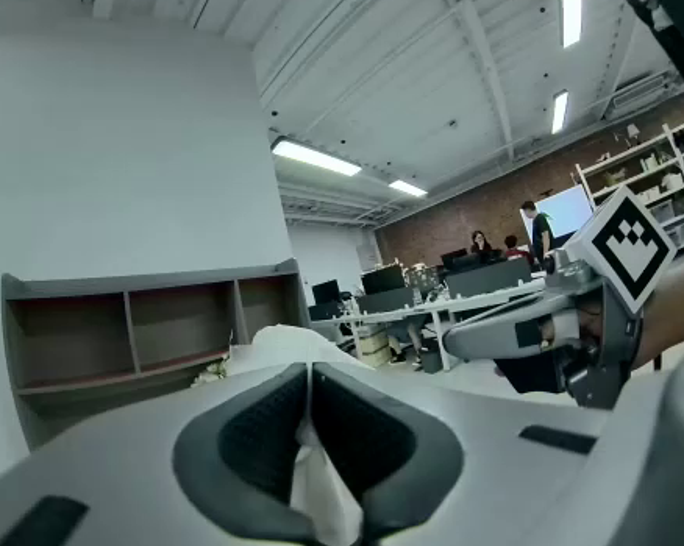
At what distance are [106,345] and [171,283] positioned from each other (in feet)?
0.800

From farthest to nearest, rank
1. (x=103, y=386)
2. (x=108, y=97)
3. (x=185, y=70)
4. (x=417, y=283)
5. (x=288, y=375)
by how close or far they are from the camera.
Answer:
1. (x=417, y=283)
2. (x=185, y=70)
3. (x=108, y=97)
4. (x=103, y=386)
5. (x=288, y=375)

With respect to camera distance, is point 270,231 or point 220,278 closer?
point 220,278

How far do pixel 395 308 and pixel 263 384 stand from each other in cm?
273.7

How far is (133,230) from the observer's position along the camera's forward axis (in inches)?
21.10

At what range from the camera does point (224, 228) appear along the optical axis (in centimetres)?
77.9

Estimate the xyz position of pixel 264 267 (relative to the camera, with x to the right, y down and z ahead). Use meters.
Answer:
(-0.280, -0.018, 0.824)

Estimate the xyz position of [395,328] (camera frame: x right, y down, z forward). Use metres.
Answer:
(0.738, 0.757, 3.207)

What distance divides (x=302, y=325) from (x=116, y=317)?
1.948 ft

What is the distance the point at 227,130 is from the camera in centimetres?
86.2

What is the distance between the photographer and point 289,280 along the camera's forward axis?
34.05 inches

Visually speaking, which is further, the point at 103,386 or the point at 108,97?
the point at 108,97

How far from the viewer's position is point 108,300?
1.432 ft

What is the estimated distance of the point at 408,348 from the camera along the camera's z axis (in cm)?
323.9

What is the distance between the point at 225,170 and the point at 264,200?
20.9cm

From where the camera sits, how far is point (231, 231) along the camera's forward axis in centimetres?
80.3

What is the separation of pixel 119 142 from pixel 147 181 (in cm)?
18.7

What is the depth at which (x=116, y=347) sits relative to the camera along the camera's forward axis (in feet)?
1.429

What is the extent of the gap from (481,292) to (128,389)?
2473mm

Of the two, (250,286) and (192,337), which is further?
(250,286)

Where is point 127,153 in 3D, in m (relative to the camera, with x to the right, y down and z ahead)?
(-0.707, -0.393, 0.530)

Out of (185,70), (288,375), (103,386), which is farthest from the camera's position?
(185,70)

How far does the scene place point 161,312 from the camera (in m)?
0.572
